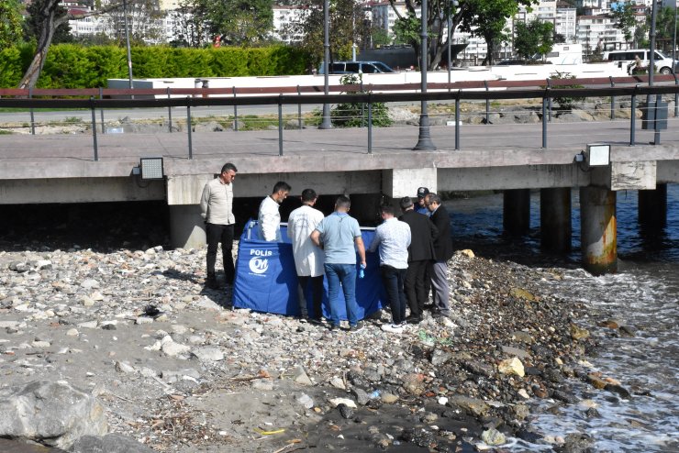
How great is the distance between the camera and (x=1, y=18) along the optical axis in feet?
118

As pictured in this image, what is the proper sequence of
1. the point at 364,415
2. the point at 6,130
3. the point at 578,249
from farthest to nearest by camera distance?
the point at 6,130
the point at 578,249
the point at 364,415

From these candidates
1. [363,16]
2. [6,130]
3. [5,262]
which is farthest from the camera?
[363,16]

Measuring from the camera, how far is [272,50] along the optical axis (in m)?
47.9

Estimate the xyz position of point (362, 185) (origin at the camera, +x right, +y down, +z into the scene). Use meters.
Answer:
(0.41, -0.71, 16.92)

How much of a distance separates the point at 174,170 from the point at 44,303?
172 inches

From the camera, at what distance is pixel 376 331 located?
11.7 m

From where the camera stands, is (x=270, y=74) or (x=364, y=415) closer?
(x=364, y=415)

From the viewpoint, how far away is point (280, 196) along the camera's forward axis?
12102 mm

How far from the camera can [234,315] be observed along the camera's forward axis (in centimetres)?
1186

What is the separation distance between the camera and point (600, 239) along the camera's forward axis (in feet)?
57.8

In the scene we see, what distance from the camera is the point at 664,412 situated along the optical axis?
10.4 meters

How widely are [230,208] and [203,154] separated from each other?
4.51 m

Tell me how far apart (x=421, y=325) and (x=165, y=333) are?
3251mm

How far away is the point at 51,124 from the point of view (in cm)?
2184

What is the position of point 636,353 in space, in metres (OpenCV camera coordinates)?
(3.84, 1.64, 12.52)

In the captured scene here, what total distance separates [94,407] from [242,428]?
1439 millimetres

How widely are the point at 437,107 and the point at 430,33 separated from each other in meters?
15.3

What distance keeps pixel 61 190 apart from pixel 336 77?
2348 centimetres

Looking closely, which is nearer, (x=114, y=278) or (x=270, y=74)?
(x=114, y=278)

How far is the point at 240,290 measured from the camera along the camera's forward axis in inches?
476

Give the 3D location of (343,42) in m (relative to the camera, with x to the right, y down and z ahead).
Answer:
(0.21, -9.17, 48.31)
